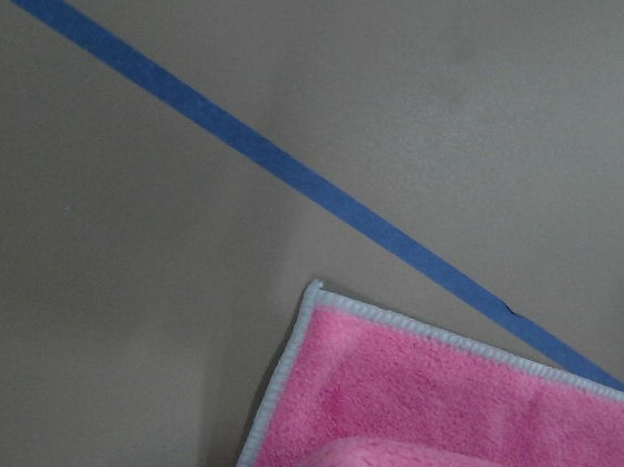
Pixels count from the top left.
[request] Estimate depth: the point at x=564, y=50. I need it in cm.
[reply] I'd estimate 24.7 cm.
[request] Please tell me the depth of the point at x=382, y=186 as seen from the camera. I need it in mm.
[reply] Somewhere near 216 mm.
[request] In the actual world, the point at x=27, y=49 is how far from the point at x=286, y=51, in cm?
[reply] 9.0 cm
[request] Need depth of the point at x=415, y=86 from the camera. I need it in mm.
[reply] 221 mm, roughly.
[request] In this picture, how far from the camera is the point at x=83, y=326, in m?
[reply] Its depth is about 0.177 m.
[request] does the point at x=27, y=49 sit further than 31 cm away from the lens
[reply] No.
